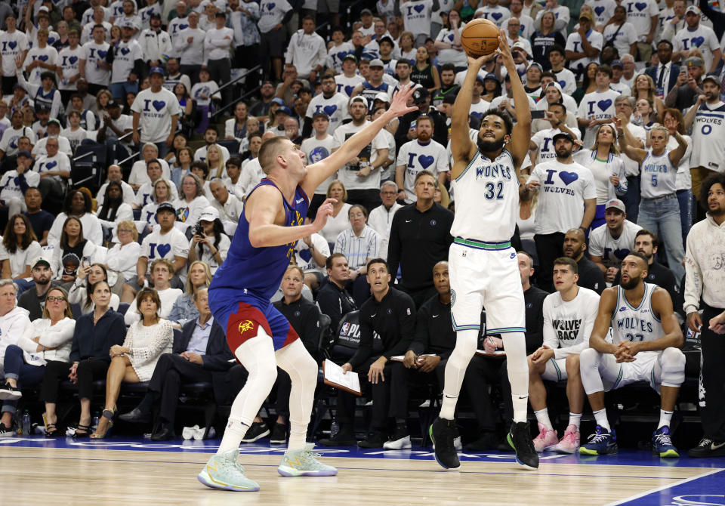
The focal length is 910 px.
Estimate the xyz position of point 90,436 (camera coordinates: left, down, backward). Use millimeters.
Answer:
(2902, 1960, -9703)

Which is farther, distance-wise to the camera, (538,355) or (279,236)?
(538,355)

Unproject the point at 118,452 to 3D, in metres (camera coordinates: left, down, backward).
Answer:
(2.17, 1.76, -8.07)

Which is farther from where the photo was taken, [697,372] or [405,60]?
[405,60]

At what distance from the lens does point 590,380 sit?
778cm

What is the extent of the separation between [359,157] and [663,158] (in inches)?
161

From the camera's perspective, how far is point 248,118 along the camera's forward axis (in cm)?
1528

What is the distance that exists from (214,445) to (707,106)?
7.42 m

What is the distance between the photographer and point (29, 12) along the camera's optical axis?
2025 centimetres

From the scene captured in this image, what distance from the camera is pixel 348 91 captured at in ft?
49.6

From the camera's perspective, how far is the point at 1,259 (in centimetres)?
1295

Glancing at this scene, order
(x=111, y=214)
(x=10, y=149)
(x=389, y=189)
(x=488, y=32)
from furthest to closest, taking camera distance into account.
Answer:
(x=10, y=149), (x=111, y=214), (x=389, y=189), (x=488, y=32)

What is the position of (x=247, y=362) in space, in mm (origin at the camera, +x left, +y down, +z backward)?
(692, 661, -5473)

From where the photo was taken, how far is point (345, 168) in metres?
12.8

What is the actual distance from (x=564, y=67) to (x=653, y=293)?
7.76 m

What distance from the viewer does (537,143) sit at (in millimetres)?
11750

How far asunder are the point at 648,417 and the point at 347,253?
4.19 metres

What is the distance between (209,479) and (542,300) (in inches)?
173

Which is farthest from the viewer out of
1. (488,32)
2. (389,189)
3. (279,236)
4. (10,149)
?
(10,149)

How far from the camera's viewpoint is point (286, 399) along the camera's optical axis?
29.6ft

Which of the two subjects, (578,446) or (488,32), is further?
(578,446)

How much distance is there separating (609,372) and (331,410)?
3047mm

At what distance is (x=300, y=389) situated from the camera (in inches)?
232
